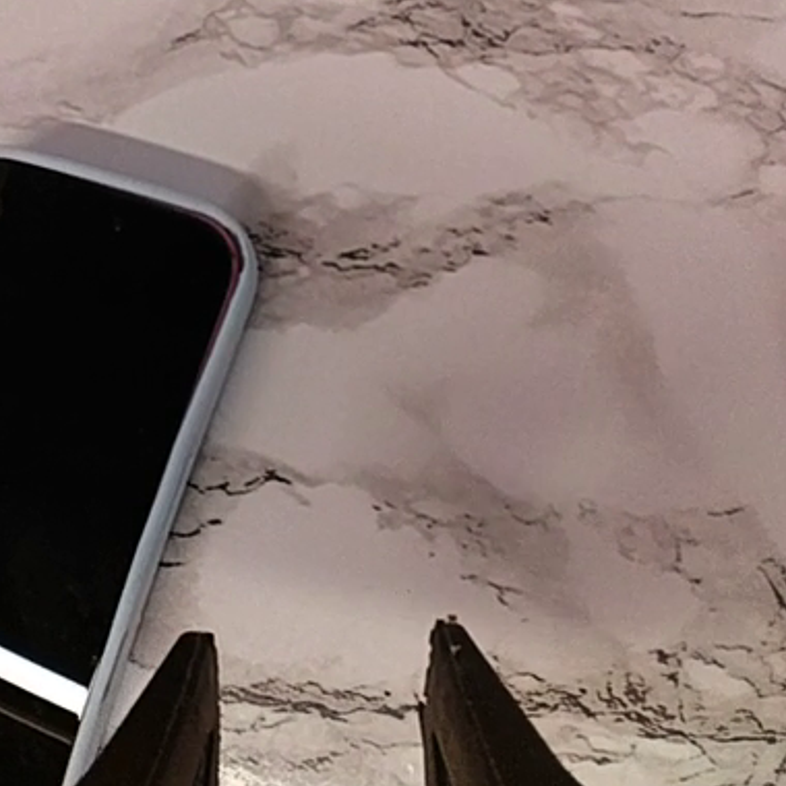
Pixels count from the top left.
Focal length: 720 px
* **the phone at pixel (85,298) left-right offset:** 1.8 in to the left
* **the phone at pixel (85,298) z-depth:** 5.5 in
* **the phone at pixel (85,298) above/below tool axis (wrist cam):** 1.1 in up
